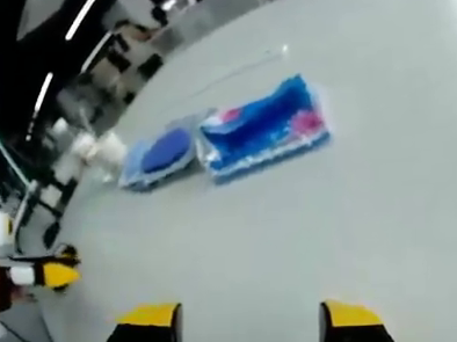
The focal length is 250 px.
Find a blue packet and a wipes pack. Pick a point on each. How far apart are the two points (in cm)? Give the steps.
Blue packet: pixel (263, 129), depth ~ 23.9 cm
Wipes pack: pixel (164, 158), depth ~ 34.1 cm
Gap across the image ~ 13.6 cm
Depth gap = 34.1 - 23.9 = 10.2 cm
Total distance = sqrt(gap across the image**2 + depth gap**2) = sqrt(13.6**2 + 10.2**2) = 17.0 cm
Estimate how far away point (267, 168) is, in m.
0.23
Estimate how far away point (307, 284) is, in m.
0.15
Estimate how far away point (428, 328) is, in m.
0.09
